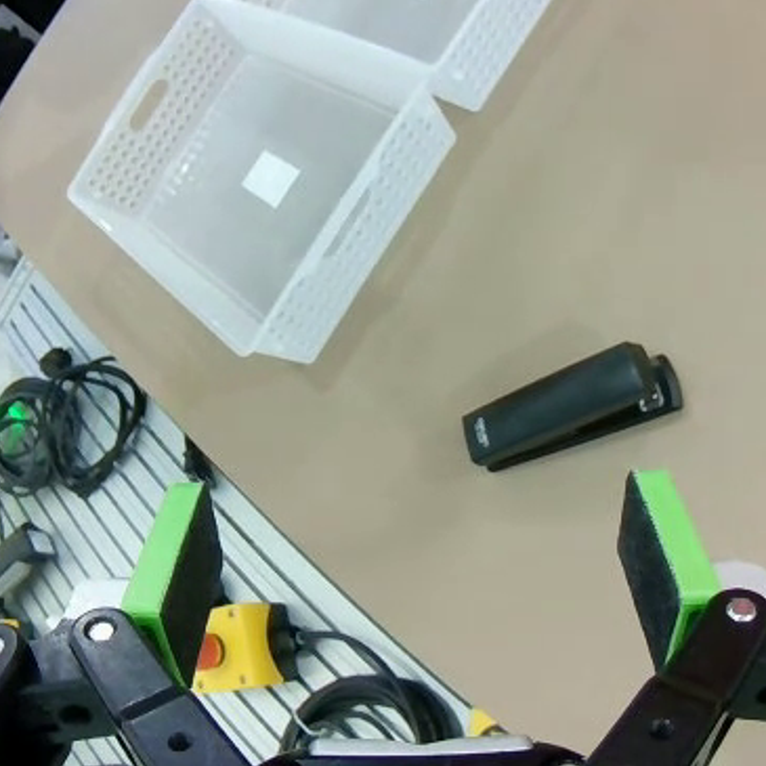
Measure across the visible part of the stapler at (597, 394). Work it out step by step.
Actual size ≈ 12.1 cm
Endpoints: (466, 440), (672, 369)
Apparent size = √((672 − 466)² + (440 − 369)²) = 218 px
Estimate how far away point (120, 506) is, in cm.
76.1
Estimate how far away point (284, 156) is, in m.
0.607
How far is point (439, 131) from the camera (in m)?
0.509
